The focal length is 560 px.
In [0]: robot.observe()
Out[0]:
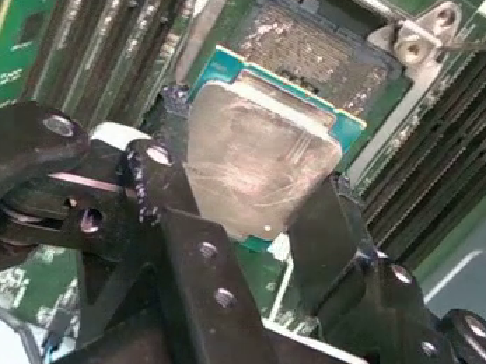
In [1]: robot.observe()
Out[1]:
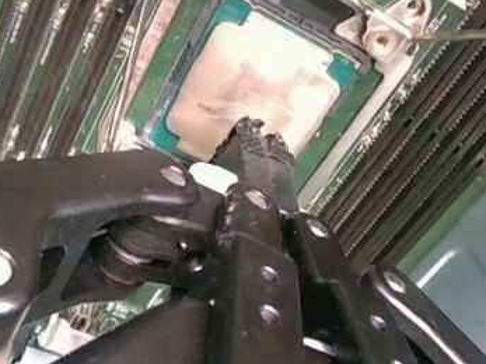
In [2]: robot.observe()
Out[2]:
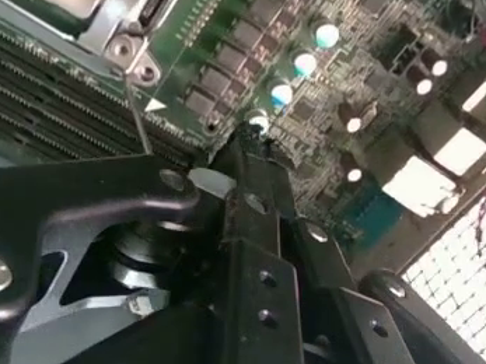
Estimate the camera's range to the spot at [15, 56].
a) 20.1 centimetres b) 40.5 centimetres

a

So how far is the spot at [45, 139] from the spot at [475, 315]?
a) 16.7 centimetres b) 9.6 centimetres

a

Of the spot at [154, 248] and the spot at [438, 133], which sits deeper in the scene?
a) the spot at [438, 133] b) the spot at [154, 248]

a

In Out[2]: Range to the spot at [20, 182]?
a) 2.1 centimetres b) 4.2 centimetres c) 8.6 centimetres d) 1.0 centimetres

c

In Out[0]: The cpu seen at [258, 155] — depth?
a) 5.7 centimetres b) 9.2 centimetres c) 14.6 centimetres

c

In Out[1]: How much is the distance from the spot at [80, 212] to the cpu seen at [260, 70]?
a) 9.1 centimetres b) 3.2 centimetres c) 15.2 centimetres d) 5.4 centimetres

a

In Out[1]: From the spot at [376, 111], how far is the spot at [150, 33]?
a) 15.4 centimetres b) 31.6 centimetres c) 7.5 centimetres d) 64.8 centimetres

c

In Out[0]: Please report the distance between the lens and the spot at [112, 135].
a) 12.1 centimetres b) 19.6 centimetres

a

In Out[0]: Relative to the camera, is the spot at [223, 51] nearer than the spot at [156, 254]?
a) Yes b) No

b

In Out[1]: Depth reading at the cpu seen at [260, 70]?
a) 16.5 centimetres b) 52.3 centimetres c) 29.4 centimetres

a

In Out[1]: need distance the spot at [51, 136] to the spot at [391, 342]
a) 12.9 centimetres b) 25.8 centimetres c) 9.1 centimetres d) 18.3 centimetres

a

